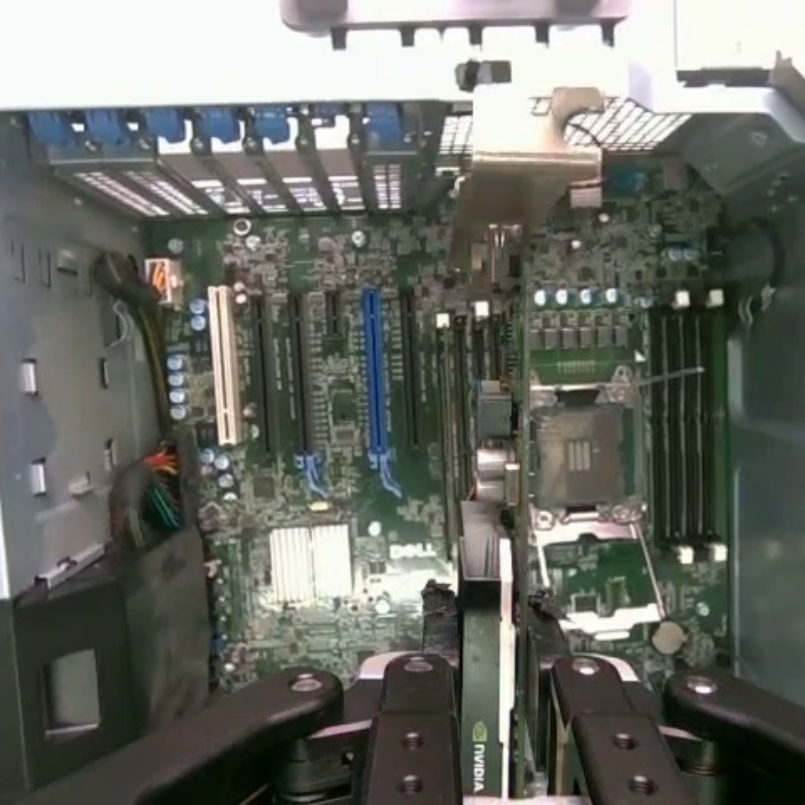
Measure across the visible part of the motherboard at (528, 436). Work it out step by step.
Real size ~ 30.8 cm
Endpoints: (196, 478), (724, 412)
Size in pixels = sqrt((724 - 196)**2 + (478 - 412)**2) = 532 px
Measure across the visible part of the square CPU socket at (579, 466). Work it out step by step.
Real size ~ 5.7 cm
Endpoints: (579, 408), (579, 505)
Size in pixels = 505 - 408 = 97 px
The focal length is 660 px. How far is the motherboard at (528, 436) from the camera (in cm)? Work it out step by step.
Distance from the camera = focal length * real size / size in pixels = 660 * 30.8 / 532 = 38.2 cm
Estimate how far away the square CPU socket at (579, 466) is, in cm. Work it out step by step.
Distance from the camera = focal length * real size / size in pixels = 660 * 5.7 / 97 = 38.8 cm
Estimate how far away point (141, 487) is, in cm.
31.3
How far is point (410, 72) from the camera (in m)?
0.221
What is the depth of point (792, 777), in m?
0.084
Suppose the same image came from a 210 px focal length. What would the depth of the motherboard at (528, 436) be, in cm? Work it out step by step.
Distance from the camera = focal length * real size / size in pixels = 210 * 30.8 / 532 = 12.2 cm
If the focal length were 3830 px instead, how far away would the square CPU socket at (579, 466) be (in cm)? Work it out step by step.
Distance from the camera = focal length * real size / size in pixels = 3830 * 5.7 / 97 = 225.1 cm
